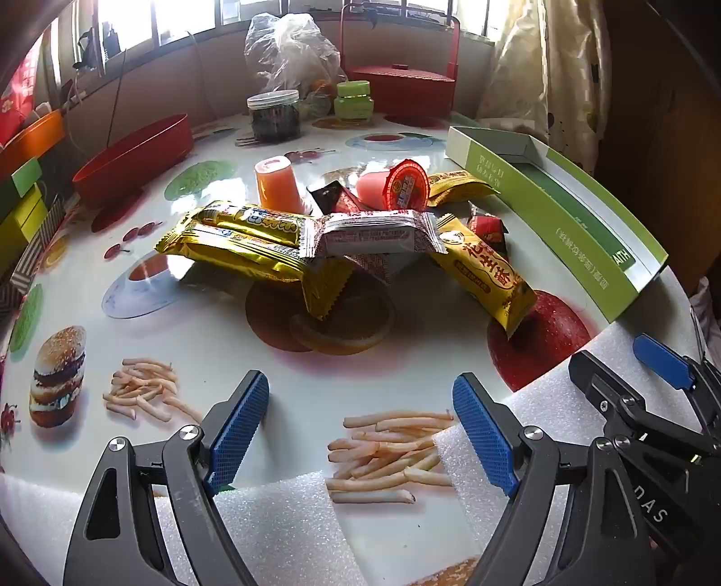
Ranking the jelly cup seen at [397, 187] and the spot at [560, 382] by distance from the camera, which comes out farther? the jelly cup seen at [397, 187]
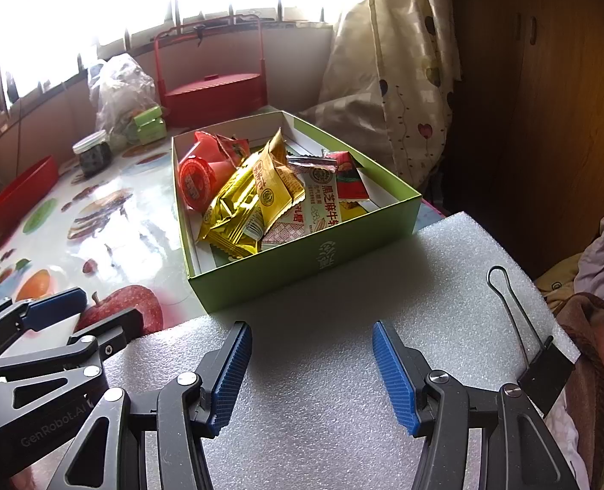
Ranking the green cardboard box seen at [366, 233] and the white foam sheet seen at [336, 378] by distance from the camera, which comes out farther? the green cardboard box
